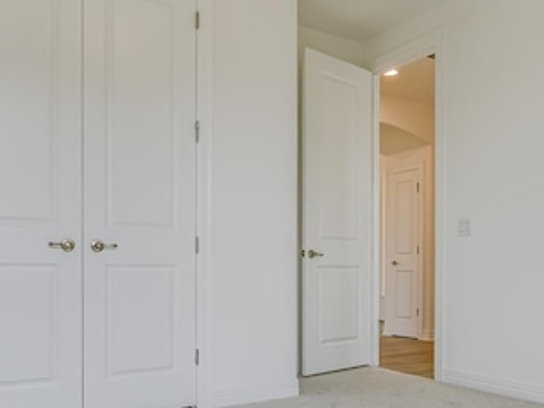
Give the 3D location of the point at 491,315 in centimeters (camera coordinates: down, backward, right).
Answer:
(75, -337, 146)

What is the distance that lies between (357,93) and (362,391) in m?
2.37

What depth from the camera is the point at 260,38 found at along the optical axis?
346 cm

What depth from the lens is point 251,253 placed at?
3305mm

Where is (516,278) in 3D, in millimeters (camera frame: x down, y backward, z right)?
(475, -3225, 1561)

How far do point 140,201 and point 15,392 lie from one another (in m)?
1.12

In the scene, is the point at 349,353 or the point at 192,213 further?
the point at 349,353

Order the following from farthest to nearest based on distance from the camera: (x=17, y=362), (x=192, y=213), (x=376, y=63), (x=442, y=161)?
(x=376, y=63) > (x=442, y=161) > (x=192, y=213) > (x=17, y=362)

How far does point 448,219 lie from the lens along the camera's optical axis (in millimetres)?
3763

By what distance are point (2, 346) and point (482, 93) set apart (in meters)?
3.21

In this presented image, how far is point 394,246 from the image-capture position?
7081 mm

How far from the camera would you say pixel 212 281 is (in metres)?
3.15

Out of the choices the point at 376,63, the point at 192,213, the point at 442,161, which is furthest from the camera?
the point at 376,63

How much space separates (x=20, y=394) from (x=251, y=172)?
170cm

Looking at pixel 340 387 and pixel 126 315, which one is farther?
pixel 340 387

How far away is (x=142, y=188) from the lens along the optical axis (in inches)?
119

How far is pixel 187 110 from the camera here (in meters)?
3.19

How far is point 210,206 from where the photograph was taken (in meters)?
3.19

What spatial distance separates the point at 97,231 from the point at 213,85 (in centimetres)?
109

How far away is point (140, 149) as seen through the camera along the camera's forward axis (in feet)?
9.99

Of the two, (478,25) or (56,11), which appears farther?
(478,25)

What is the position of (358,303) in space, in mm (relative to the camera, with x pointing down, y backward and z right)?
(815, -4232, 715)

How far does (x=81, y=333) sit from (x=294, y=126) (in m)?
1.78
